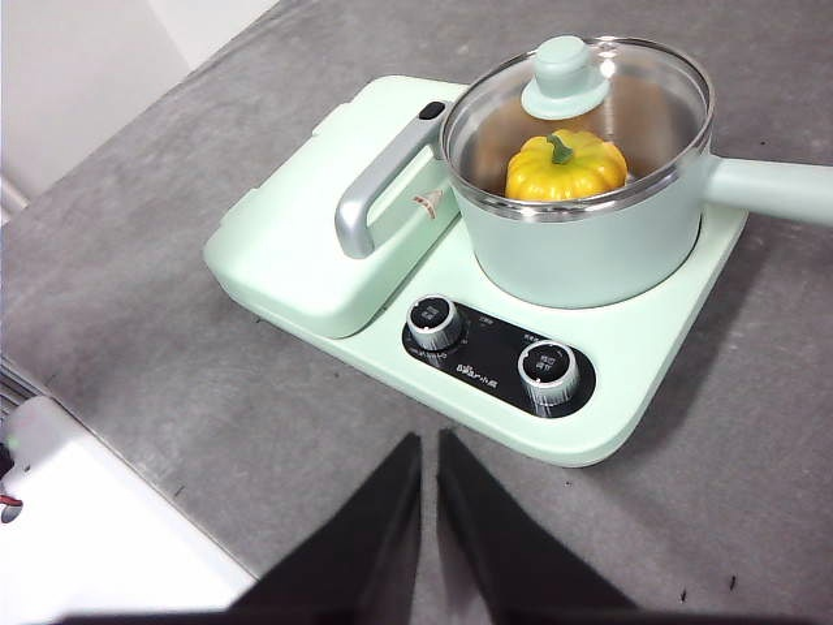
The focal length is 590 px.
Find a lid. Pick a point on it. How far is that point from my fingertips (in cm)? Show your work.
Where the fingertips would meet: at (431, 451), depth ~ 12.3 cm
Lid: at (634, 91), depth ~ 35.9 cm
Ahead = object depth - fingertip depth = 35.9 - 12.3 = 23.6 cm
Right of the fingertips ~ 12.5 cm
Down from the fingertips ~ -16.3 cm
Total distance = sqrt(ahead**2 + right**2 + down**2) = sqrt(23.6**2 + 12.5**2 + (-16.3)**2) = 31.3 cm
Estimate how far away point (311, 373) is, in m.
0.474
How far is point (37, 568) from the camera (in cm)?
43.5
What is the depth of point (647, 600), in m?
0.315
